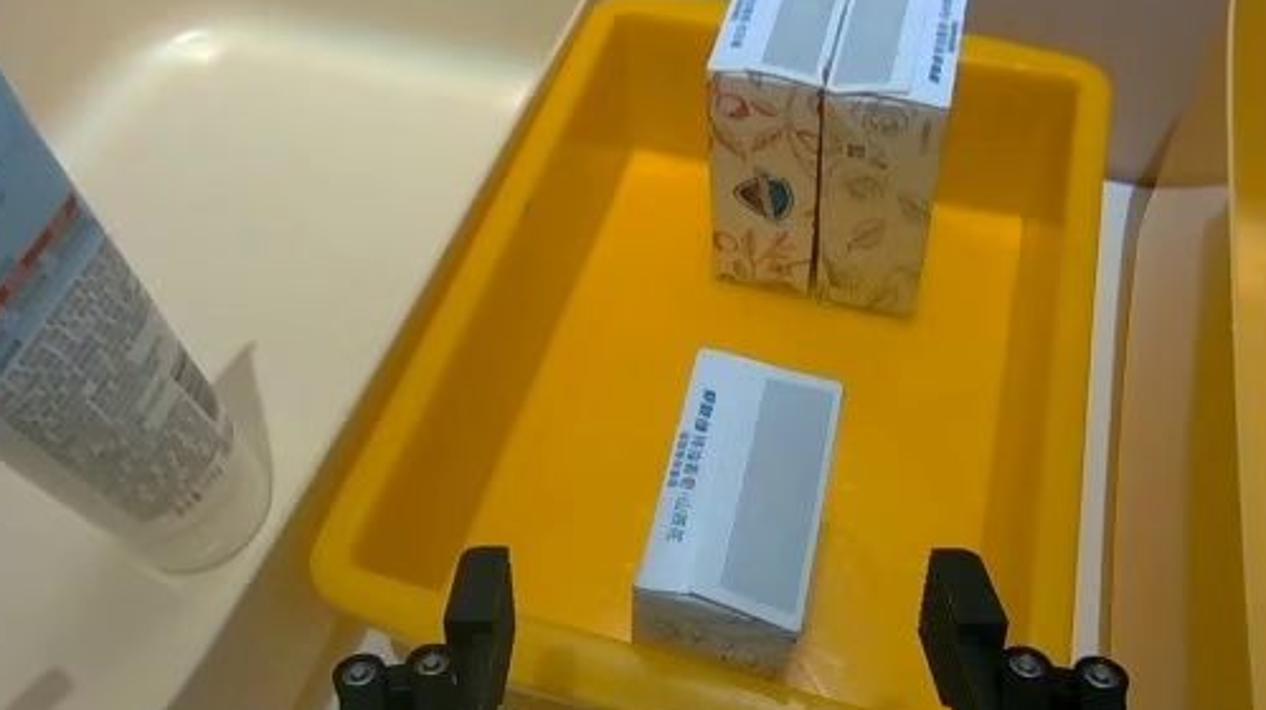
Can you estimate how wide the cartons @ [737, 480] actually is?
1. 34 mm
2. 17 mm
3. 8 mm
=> 1. 34 mm
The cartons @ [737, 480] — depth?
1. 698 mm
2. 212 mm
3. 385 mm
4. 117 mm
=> 2. 212 mm
